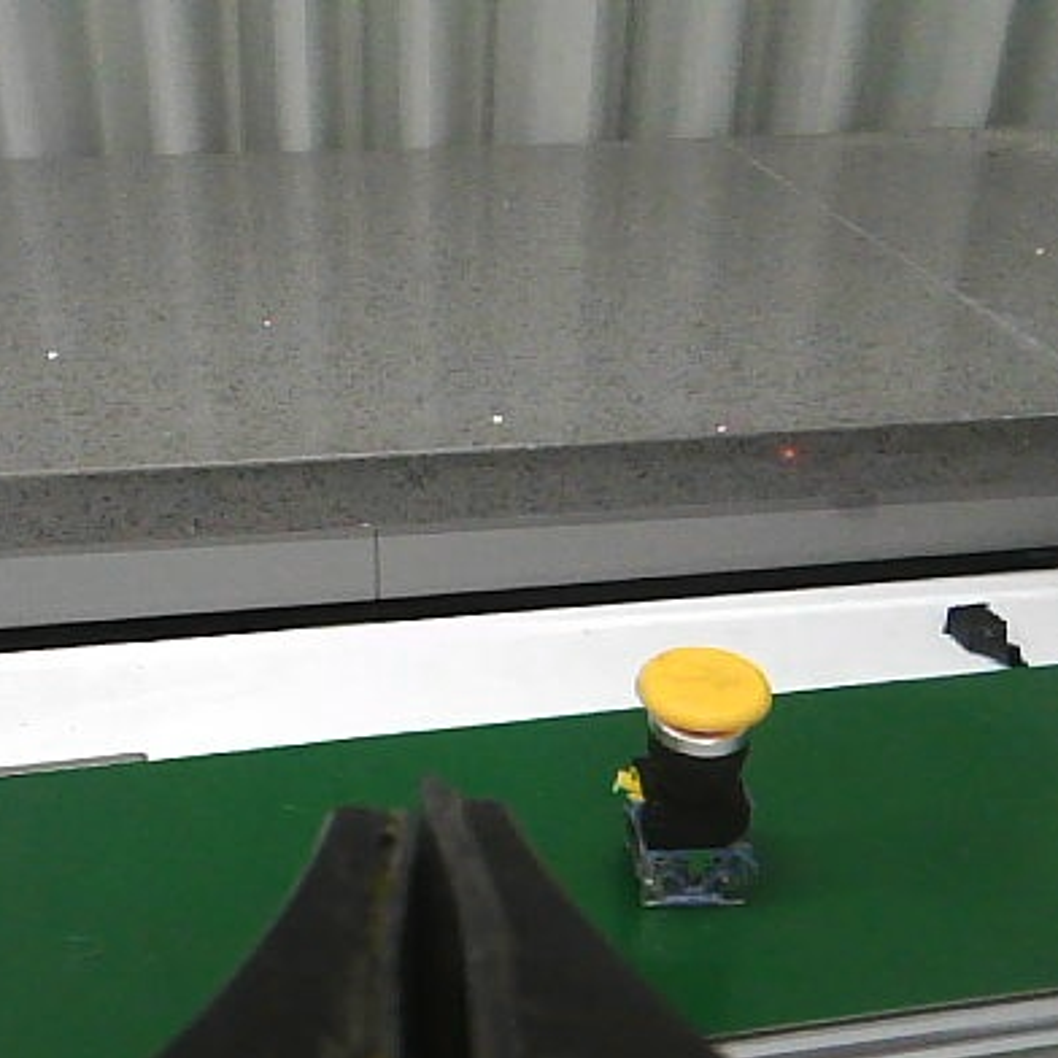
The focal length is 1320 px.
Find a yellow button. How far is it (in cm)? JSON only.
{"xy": [697, 689], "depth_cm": 37.6}
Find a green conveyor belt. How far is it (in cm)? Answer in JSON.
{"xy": [997, 835], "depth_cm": 43.0}
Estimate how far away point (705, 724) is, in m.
0.369
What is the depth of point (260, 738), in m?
0.593
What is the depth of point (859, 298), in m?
0.805
